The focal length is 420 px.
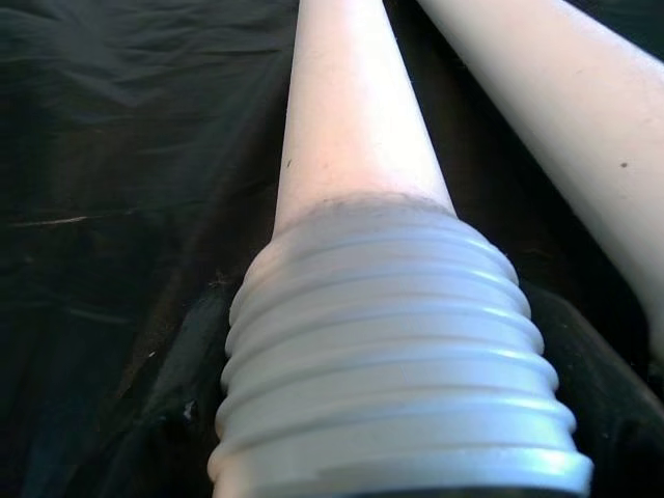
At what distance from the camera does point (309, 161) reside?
95 mm

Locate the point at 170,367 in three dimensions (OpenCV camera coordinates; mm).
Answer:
(-25, 19, 64)

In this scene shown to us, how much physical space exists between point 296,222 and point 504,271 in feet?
0.131

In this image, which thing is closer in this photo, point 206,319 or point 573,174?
point 206,319

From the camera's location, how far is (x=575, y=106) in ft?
0.394

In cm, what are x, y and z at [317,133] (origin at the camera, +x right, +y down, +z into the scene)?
(-0.4, -2.8, 10.2)

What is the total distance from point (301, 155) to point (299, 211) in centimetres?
2.1

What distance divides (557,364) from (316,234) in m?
0.044

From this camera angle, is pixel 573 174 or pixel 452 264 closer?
pixel 452 264

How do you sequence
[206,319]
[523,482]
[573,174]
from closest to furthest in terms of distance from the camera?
[523,482]
[206,319]
[573,174]

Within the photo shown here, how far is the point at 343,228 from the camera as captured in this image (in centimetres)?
6.6

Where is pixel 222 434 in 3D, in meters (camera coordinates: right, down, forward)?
(-0.016, 0.028, 0.060)

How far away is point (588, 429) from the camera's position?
60 millimetres

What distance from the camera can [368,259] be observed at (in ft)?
0.197

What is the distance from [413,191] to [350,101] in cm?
4.0

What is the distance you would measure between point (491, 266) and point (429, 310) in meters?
0.017

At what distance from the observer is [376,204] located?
0.074m

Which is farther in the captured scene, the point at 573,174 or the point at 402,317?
the point at 573,174

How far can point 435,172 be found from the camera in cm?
9.8

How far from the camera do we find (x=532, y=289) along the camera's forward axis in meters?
0.075

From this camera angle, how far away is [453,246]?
6.4cm

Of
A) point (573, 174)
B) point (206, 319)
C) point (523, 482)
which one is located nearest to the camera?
point (523, 482)
